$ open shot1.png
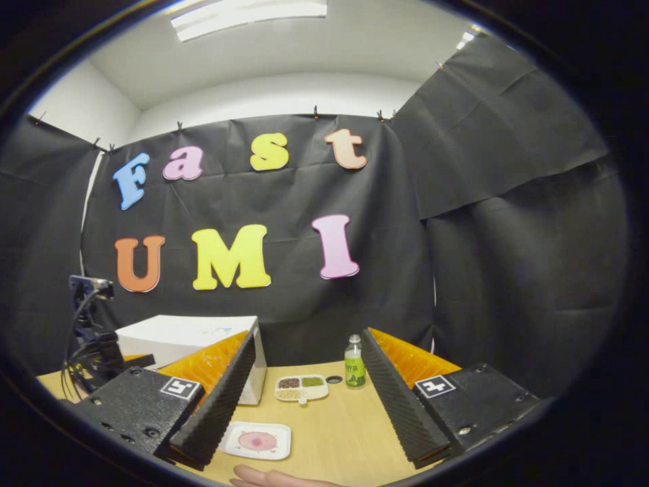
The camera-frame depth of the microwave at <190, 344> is forty centimetres.
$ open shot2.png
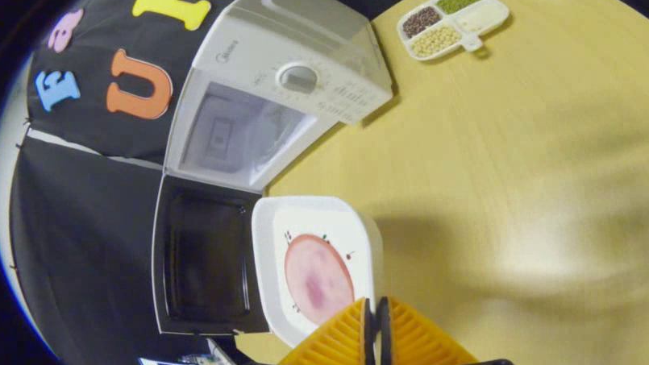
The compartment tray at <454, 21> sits twenty-five centimetres from the camera.
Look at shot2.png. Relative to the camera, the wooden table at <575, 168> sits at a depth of thirteen centimetres.
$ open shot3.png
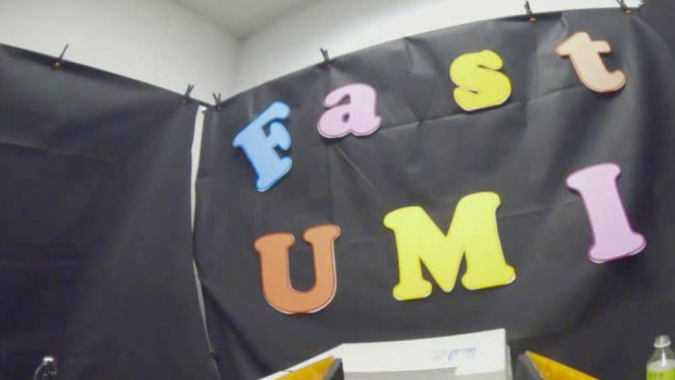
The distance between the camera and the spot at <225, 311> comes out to one hundred six centimetres.
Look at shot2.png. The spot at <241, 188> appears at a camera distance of fifty-seven centimetres.
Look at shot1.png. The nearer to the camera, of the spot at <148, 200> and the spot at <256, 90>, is the spot at <148, 200>.
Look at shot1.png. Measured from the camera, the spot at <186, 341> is forty-two centimetres away.
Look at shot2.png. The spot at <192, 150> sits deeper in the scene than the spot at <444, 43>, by eighteen centimetres.
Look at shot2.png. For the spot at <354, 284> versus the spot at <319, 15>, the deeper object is the spot at <319, 15>.
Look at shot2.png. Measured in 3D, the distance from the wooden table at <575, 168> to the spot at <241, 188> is fifty-nine centimetres.
